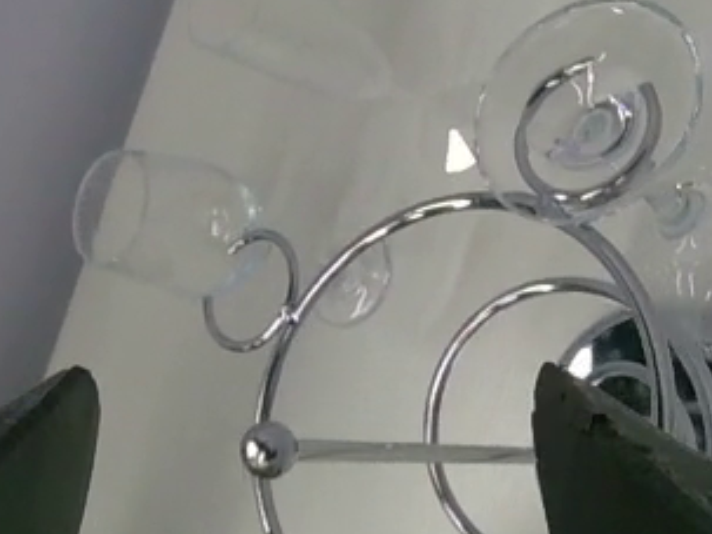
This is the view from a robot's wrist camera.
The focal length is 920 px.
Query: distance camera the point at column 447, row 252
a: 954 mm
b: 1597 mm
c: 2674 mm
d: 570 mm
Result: d
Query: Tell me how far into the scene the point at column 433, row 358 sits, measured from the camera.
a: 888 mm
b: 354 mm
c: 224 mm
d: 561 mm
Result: d
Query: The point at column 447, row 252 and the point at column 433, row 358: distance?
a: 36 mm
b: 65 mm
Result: b
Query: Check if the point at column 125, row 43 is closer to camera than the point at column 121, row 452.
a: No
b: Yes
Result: a
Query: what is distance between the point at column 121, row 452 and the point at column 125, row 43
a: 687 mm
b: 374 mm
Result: b
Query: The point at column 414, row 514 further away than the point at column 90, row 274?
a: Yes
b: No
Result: b
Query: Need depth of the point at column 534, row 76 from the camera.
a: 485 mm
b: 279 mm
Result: b
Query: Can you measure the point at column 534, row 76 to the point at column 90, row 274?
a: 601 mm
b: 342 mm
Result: a
